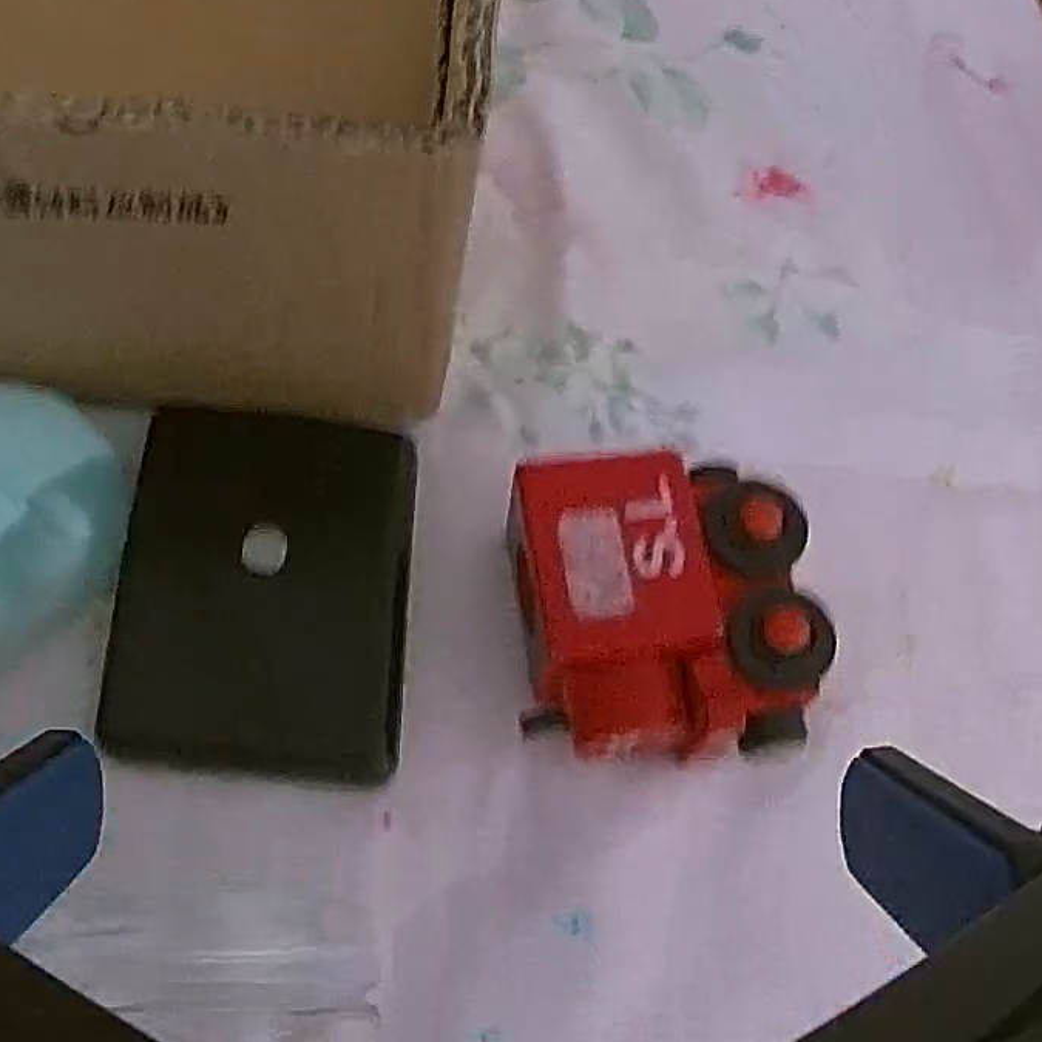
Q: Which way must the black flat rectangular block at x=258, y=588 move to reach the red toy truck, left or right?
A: right
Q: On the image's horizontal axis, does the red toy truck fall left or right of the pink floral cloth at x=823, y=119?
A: left
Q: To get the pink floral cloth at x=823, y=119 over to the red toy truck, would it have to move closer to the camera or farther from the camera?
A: closer
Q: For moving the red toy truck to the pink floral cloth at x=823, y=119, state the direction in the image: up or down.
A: up
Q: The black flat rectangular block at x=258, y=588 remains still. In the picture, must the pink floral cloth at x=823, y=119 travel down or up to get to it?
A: down
